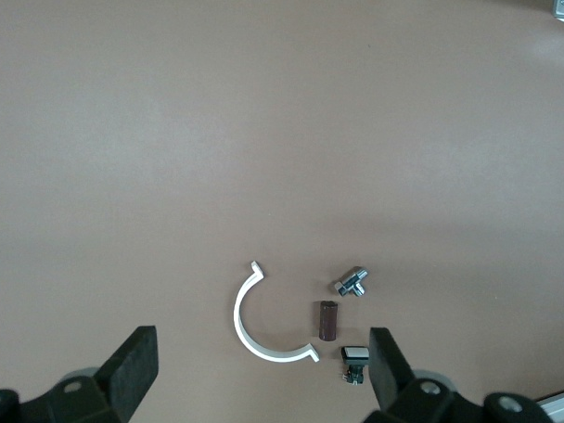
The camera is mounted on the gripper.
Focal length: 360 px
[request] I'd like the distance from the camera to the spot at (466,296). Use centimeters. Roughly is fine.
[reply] 63 cm
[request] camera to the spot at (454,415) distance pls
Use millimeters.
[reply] 97 mm
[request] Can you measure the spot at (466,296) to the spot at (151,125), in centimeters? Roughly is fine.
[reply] 61 cm
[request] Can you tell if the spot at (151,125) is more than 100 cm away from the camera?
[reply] no
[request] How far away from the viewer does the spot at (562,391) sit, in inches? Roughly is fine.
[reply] 26 in
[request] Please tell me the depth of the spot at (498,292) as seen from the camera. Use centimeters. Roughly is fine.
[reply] 63 cm
